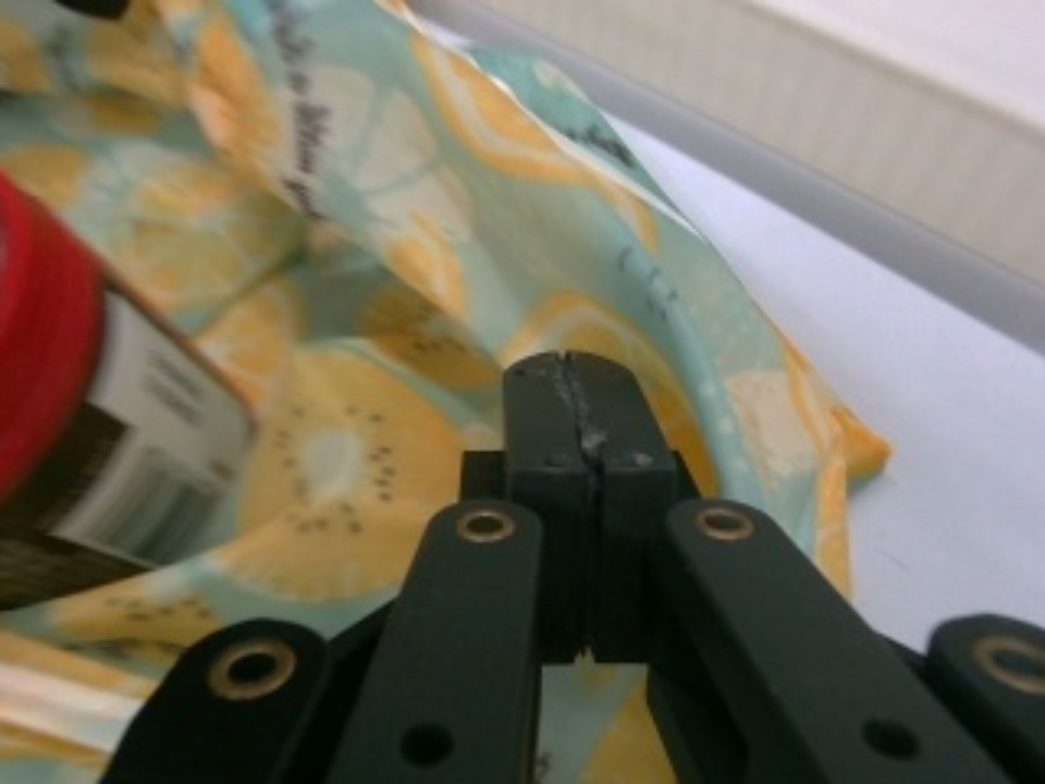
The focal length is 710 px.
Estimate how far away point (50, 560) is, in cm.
10.5
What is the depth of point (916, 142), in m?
0.143
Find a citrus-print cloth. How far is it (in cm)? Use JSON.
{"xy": [367, 197], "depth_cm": 13.4}
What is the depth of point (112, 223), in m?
0.178
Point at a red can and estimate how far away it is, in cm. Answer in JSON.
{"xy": [44, 432], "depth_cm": 9.3}
